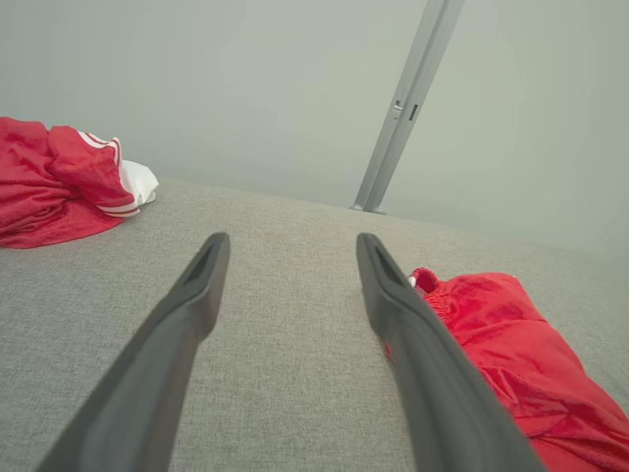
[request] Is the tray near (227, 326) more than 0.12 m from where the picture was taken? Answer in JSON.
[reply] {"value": null}
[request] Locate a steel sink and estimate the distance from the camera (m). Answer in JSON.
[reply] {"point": null, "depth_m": null}
